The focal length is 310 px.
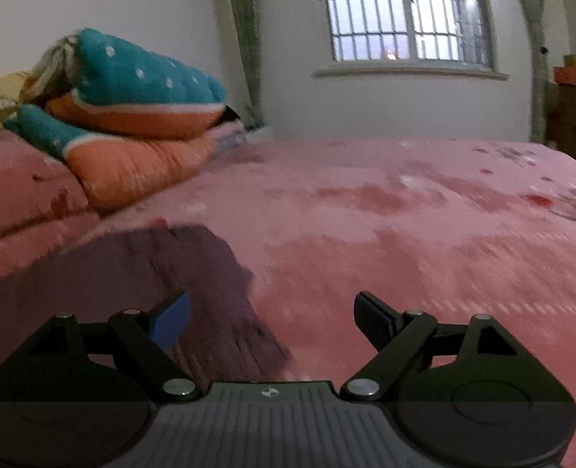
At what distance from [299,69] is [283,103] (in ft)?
1.042

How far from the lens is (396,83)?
2.120 metres

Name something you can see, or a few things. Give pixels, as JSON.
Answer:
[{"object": "barred window", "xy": [408, 7]}, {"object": "pink sheet", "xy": [416, 227]}]

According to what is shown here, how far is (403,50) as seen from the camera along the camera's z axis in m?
2.092

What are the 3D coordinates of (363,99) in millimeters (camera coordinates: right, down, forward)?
(597, -1073, 2253)

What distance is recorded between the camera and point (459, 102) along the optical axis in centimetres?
201.7

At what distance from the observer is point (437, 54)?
202.3 cm

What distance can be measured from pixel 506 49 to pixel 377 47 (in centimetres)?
111.3

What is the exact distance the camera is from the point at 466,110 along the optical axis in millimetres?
2029

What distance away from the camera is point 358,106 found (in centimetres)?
229.1

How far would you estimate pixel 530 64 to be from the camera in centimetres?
162.1

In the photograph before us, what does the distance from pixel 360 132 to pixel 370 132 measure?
0.080 meters

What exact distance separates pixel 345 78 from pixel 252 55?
0.770m

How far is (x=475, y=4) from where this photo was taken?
64.54 inches

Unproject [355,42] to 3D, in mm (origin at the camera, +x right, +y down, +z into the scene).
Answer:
(553, -1589, 2170)
